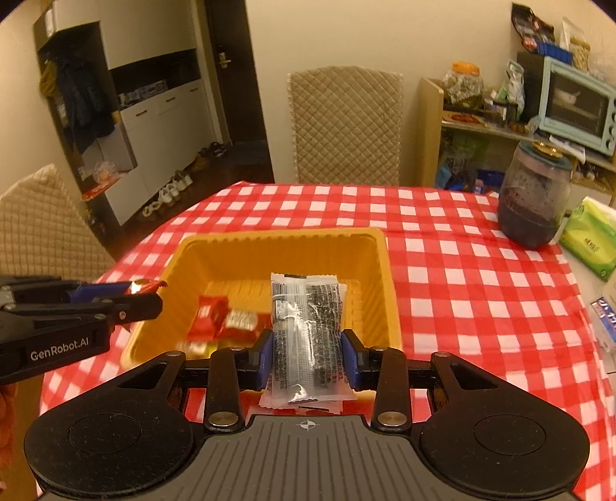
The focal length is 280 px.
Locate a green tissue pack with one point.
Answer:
(591, 239)

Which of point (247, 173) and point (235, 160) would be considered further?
point (235, 160)

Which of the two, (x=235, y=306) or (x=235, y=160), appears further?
(x=235, y=160)

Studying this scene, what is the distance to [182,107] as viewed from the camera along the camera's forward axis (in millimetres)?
2255

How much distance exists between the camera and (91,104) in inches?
53.69

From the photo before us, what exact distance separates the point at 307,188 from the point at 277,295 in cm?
46.3

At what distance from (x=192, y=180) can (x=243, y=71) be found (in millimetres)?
1302

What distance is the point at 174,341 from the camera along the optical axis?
315mm

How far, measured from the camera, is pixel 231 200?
0.578 meters

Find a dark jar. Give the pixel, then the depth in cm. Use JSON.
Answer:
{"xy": [533, 196], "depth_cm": 33.3}

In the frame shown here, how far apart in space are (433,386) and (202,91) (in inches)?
128.45

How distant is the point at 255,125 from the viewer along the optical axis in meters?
2.902

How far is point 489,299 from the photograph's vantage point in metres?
0.329

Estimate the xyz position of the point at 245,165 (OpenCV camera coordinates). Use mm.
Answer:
(-607, -981, 2634)

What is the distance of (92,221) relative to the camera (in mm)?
1739

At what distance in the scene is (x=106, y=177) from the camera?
1.763 m

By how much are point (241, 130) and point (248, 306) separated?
124.25 inches

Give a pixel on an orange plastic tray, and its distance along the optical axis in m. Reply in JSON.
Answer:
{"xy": [377, 269], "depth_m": 0.309}

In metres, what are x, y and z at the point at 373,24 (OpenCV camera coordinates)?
(0.272, -1.000, 0.853)

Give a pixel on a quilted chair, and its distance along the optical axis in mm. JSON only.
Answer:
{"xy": [344, 123], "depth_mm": 997}

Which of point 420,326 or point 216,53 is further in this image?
point 216,53
